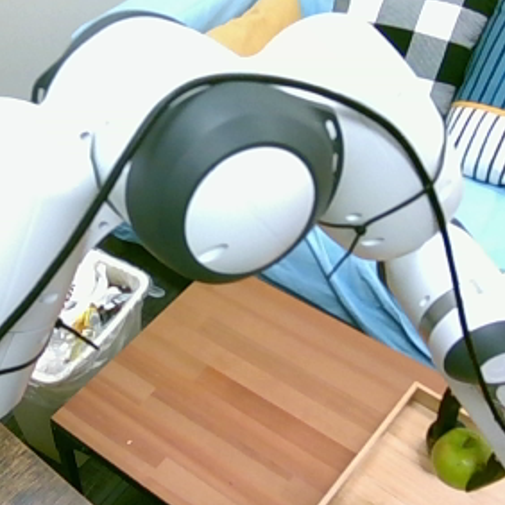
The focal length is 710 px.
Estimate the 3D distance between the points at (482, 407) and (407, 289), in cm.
20.1
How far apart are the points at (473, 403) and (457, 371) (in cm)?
18.6
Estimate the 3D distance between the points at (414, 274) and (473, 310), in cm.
7.4
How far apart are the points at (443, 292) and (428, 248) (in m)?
0.053
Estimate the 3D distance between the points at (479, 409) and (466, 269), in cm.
21.7
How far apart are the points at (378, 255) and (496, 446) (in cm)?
39.1
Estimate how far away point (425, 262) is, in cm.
68.3
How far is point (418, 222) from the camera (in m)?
0.478
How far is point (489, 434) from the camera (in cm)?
78.4
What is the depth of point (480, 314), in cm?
62.5
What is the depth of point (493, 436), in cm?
77.8
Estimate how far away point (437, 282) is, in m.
0.665
